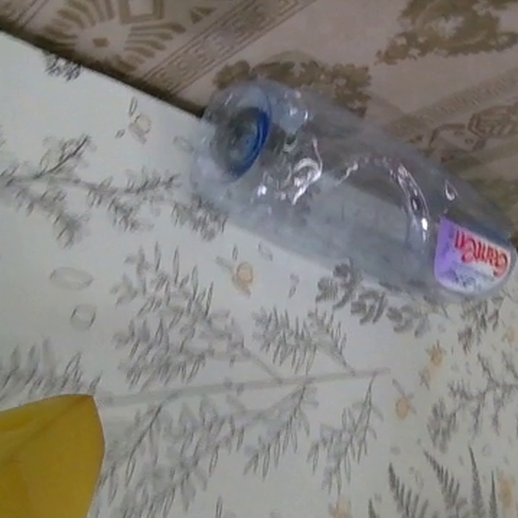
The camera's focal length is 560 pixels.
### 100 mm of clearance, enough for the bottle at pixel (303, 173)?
Yes

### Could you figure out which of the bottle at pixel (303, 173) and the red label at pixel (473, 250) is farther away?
The red label

